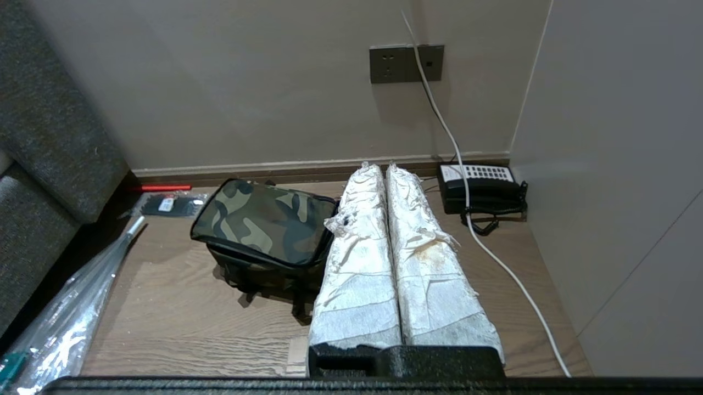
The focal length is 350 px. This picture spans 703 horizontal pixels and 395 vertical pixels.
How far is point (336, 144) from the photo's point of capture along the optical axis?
40.52 inches

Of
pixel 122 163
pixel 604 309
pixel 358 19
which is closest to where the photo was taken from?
pixel 604 309

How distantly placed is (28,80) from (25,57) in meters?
0.048

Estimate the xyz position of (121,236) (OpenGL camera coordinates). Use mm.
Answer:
(-658, -103, -1003)

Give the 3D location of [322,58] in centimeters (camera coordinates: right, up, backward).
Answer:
(-7.2, 34.0, -84.6)

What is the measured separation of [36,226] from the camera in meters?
0.786

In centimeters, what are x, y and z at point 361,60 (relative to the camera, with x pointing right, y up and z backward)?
(2.3, 33.6, -84.7)

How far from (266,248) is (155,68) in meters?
0.541

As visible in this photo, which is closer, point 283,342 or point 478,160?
point 283,342

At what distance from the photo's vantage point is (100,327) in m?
0.817

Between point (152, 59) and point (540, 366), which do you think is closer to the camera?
point (540, 366)

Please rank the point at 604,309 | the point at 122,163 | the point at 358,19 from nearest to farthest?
the point at 604,309, the point at 358,19, the point at 122,163

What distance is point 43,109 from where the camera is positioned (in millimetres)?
783

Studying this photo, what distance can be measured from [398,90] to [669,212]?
607mm

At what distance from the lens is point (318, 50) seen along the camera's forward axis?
2.734 feet

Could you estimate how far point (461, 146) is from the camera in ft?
3.381

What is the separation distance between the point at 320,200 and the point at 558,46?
612 millimetres

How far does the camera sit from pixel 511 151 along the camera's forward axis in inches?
40.40

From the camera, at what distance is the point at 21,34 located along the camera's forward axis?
74.3 centimetres

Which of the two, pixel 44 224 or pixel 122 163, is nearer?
pixel 44 224

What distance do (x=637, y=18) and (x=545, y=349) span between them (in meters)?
0.605

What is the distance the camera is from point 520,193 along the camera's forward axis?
938 mm

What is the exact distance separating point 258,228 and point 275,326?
22.3cm
